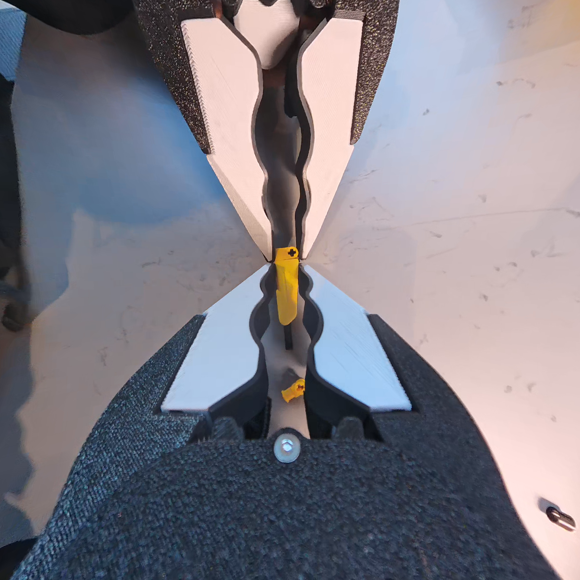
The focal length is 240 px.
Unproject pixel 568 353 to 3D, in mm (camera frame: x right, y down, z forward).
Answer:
(162, 37, 142)

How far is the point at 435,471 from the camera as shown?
0.052 meters

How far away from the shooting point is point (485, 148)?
6.25 inches

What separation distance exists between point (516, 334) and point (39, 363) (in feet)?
1.015

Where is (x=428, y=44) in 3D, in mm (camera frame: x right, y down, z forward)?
(97, -172, 170)

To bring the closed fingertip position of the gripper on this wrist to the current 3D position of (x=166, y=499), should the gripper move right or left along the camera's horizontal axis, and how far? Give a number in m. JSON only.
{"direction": "left", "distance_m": 0.022}

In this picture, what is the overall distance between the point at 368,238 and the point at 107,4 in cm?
26.4

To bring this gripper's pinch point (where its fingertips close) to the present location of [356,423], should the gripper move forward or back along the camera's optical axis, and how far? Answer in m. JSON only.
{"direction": "back", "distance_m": 0.094}

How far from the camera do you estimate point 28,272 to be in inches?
6.94

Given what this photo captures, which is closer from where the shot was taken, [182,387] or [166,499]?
[166,499]

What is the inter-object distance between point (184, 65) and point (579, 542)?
296 millimetres

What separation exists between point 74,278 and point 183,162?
0.113m

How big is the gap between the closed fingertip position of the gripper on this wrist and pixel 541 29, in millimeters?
234

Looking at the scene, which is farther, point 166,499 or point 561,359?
point 561,359

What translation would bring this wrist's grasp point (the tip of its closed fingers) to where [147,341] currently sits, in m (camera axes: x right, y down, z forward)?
(-0.096, 0.049, 0.011)

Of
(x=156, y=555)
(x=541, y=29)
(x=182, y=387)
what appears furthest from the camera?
(x=541, y=29)

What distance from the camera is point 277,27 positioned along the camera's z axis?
0.338 feet

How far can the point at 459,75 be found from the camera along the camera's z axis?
0.166 m

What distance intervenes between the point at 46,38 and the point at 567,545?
1.612 ft

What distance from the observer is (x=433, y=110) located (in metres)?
0.165

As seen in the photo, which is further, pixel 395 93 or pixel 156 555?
pixel 395 93

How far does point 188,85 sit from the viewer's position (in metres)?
0.093

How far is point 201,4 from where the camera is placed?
83 mm

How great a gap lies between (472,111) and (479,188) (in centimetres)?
5.4

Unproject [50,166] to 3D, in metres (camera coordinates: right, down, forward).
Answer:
(-0.181, -0.094, 0.185)

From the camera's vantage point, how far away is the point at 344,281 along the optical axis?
15.7cm

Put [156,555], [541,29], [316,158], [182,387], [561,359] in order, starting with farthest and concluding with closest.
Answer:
[541,29], [561,359], [316,158], [182,387], [156,555]
